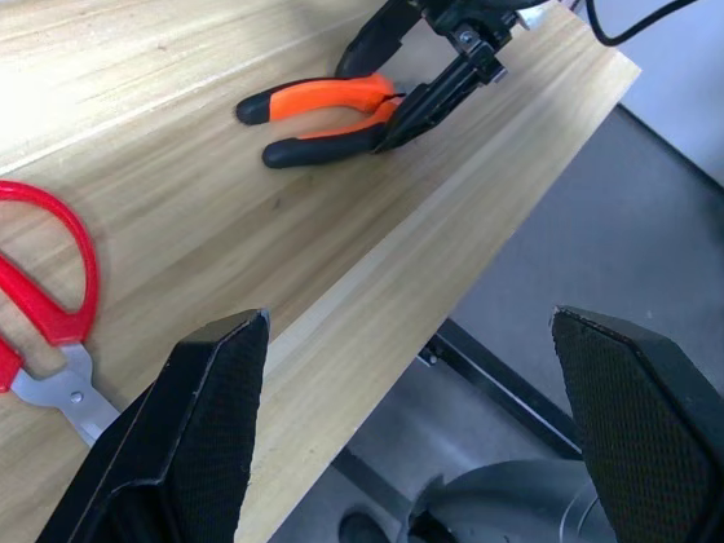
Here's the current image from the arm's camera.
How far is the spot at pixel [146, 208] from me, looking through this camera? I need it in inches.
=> 9.3 inches
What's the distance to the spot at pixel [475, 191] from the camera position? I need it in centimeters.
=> 31.7 centimeters
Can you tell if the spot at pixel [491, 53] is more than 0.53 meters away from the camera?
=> No
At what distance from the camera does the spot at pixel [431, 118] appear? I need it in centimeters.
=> 29.3 centimeters
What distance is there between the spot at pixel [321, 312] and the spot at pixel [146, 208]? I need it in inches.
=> 3.7 inches
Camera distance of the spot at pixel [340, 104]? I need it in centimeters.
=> 31.2 centimeters
